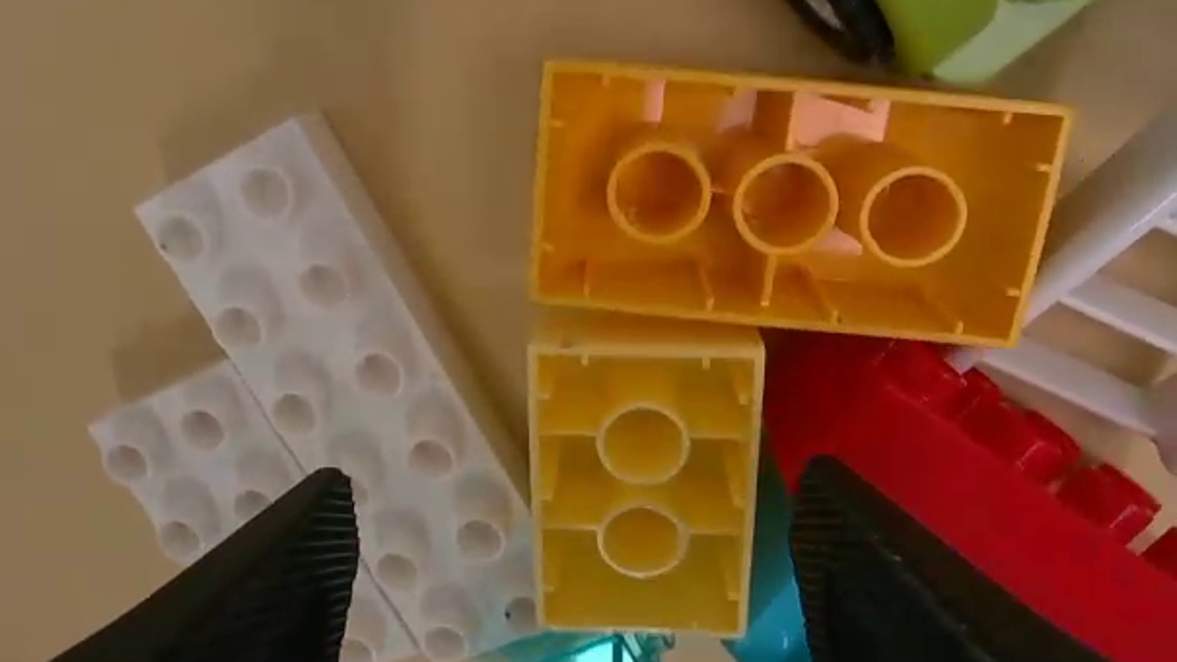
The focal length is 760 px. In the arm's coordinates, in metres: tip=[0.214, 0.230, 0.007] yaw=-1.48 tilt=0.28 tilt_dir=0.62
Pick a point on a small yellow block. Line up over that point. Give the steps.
Small yellow block: pixel (641, 481)
Spot straight below the gripper: (589, 448)
Error right in the image ≈ 0.008 m
Error up in the image ≈ -0.005 m
Image right, in the arm's axes = (cos(yaw), sin(yaw)) = (cos(-1.48), sin(-1.48)) = (0.091, -0.996)
Image up, in the arm's axes = (-sin(yaw), cos(yaw)) = (0.996, 0.091)
Move = error right × image right + error up × image up = 0.008 × (0.091, -0.996) + (-0.005) × (0.996, 0.091) = (-0.004, -0.008) m
Target = tip + move = (0.214, 0.230) + (-0.004, -0.008) = (0.210, 0.222) m
Length of the move = √((-0.004)² + (-0.008)²) = 0.009 m
Lined up already (within 0.02 m)? 0.009 < 0.02, so yes
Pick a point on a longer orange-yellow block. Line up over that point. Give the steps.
Longer orange-yellow block: pixel (788, 199)
Spot straight below the gripper: (589, 448)
Error right in the image ≈ 0.026 m
Error up in the image ≈ 0.037 m
Image right, in the arm's axes = (cos(yaw), sin(yaw)) = (cos(-1.48), sin(-1.48)) = (0.091, -0.996)
Image up, in the arm's axes = (-sin(yaw), cos(yaw)) = (0.996, 0.091)
Move = error right × image right + error up × image up = 0.026 × (0.091, -0.996) + 0.037 × (0.996, 0.091) = (0.039, -0.023) m
Target = tip + move = (0.214, 0.230) + (0.039, -0.023) = (0.253, 0.207) m
Length of the move = √(0.039² + (-0.023)²) = 0.045 m
Lined up already (within 0.02 m)? 0.045 ≥ 0.02, so no
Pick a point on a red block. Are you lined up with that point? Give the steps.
Red block: pixel (925, 458)
Spot straight below the gripper: (589, 448)
Error right in the image ≈ 0.046 m
Error up in the image ≈ 0.002 m
Image right, in the arm's axes = (cos(yaw), sin(yaw)) = (cos(-1.48), sin(-1.48)) = (0.091, -0.996)
Image up, in the arm's axes = (-sin(yaw), cos(yaw)) = (0.996, 0.091)
Move = error right × image right + error up × image up = 0.046 × (0.091, -0.996) + 0.002 × (0.996, 0.091) = (0.006, -0.046) m
Target = tip + move = (0.214, 0.230) + (0.006, -0.046) = (0.220, 0.184) m
Length of the move = √(0.006² + (-0.046)²) = 0.046 m
Lined up (within 0.02 m)? 0.046 ≥ 0.02, so no
